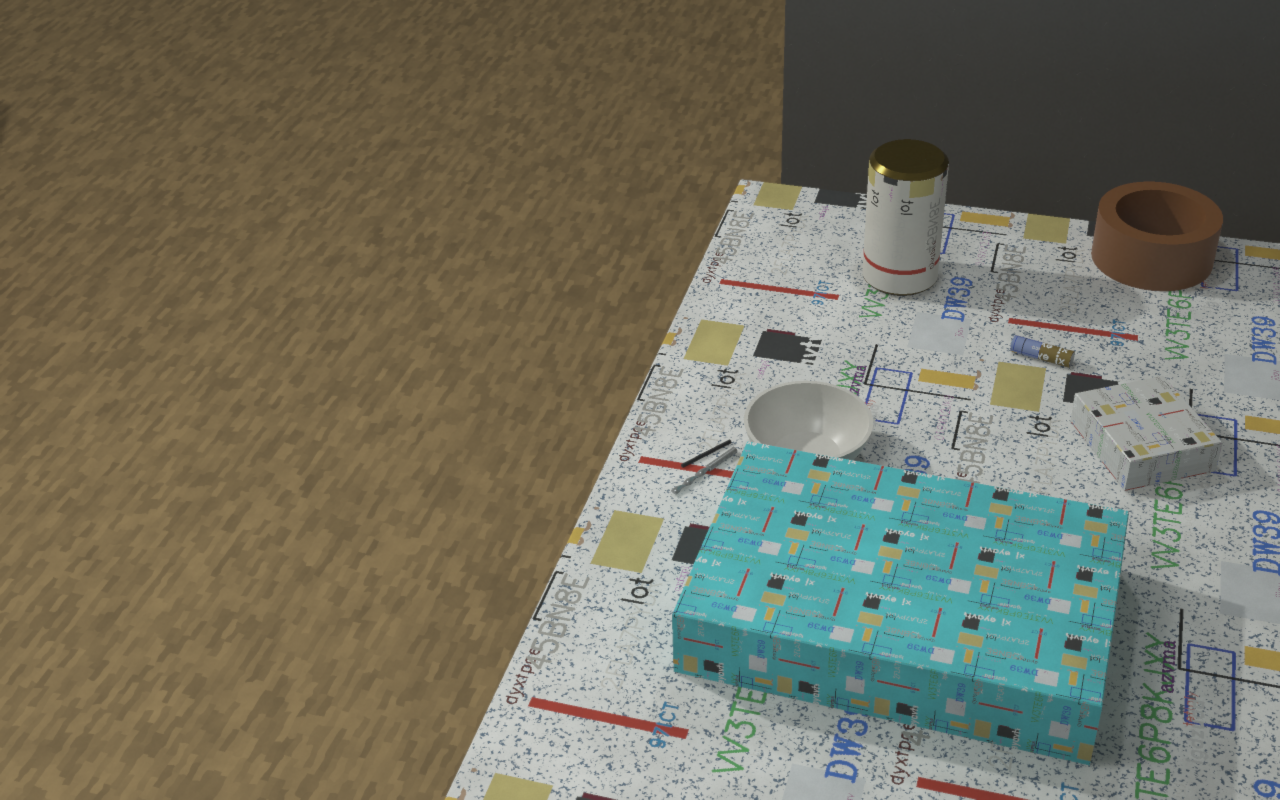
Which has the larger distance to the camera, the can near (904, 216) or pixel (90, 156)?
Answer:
Pixel (90, 156).
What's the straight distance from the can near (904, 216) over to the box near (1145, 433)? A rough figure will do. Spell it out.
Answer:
Twenty-eight centimetres.
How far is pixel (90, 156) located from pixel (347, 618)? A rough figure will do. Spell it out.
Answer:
One hundred sixty-four centimetres.
